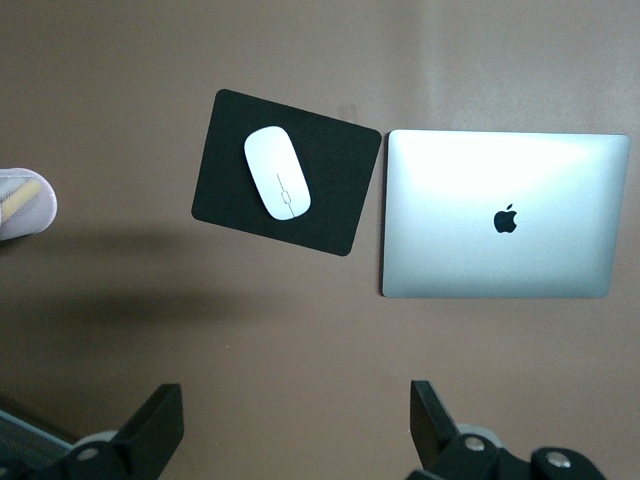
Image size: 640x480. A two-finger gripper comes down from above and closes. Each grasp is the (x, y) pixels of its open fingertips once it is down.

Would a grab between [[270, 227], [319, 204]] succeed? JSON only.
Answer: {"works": false, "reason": "slips"}

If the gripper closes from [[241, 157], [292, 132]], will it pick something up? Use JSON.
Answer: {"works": true}

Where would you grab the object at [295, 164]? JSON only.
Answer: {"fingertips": [[248, 185], [308, 163]]}

